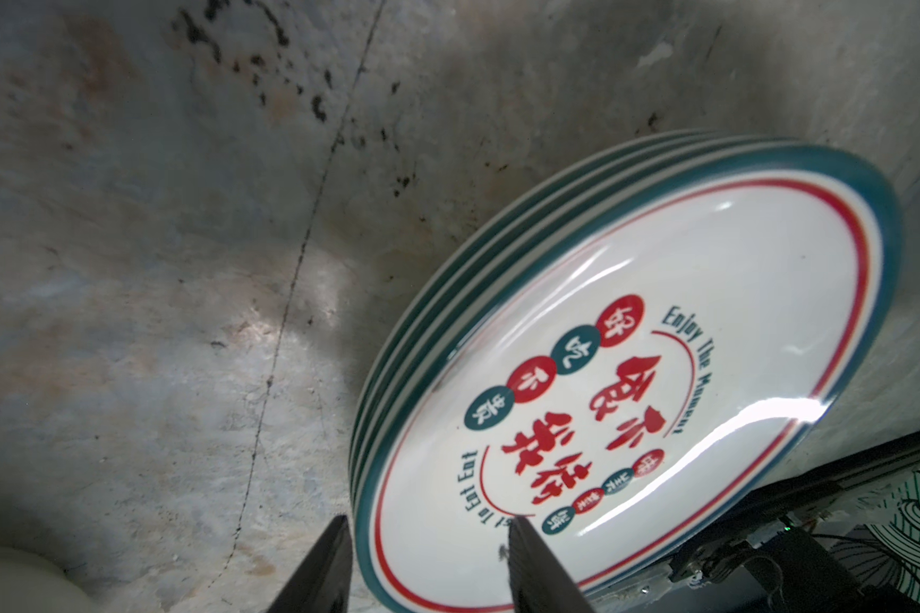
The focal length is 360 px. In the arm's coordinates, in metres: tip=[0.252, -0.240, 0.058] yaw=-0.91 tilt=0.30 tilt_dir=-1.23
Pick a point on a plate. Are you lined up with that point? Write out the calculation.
Plate: at (629, 343)
Going straight down, the gripper lands at: (410, 481)
Offset right in the image ≈ 0.083 m
Offset up in the image ≈ 0.023 m
Image right, in the arm's axes = (cos(yaw), sin(yaw)) = (cos(-0.91), sin(-0.91)) = (0.614, -0.790)
Image up, in the arm's axes = (-sin(yaw), cos(yaw)) = (0.790, 0.614)
Move = offset right · image right + offset up · image up = 0.083 · (0.614, -0.790) + 0.023 · (0.790, 0.614) = (0.069, -0.051) m
Target = tip + move = (0.252, -0.240) + (0.069, -0.051) = (0.321, -0.291) m
Length of the move = √(0.069² + (-0.051)²) = 0.086 m
Lined up (within 0.02 m)? 0.086 ≥ 0.02, so no
